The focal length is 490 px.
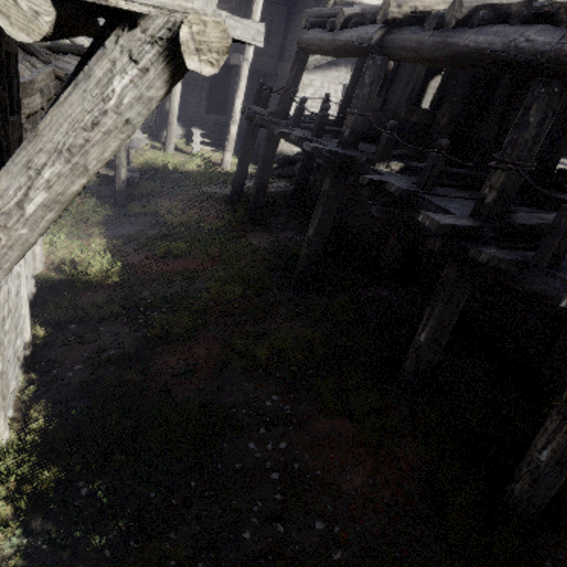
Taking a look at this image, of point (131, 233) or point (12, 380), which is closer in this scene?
point (12, 380)

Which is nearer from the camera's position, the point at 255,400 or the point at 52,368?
the point at 255,400

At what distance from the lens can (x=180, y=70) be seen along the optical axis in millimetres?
3036

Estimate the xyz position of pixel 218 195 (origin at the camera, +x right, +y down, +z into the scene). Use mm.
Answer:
(-2584, -3251, 18748)

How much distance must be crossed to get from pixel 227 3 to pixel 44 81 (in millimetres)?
11872

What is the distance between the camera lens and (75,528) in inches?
221

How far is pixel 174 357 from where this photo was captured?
28.5 ft

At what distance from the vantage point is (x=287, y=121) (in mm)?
13487

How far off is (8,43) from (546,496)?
950 centimetres

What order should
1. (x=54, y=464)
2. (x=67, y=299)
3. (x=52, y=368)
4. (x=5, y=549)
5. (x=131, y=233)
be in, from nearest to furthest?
(x=5, y=549), (x=54, y=464), (x=52, y=368), (x=67, y=299), (x=131, y=233)

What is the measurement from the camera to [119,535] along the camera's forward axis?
5.53m

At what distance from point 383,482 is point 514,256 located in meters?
3.11

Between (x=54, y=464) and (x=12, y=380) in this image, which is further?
(x=12, y=380)

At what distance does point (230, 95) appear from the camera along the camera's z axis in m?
26.4

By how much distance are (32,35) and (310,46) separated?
1143 centimetres

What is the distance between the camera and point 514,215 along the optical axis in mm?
7340

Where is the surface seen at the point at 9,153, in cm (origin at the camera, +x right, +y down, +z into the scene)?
(-414, -194, 706)

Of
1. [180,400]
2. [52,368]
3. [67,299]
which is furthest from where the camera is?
[67,299]

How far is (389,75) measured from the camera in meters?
13.5

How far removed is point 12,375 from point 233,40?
6658 mm

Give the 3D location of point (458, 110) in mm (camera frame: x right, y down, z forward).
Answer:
(3413, -3413, 10679)

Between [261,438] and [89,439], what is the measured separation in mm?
2515

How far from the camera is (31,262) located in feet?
33.3
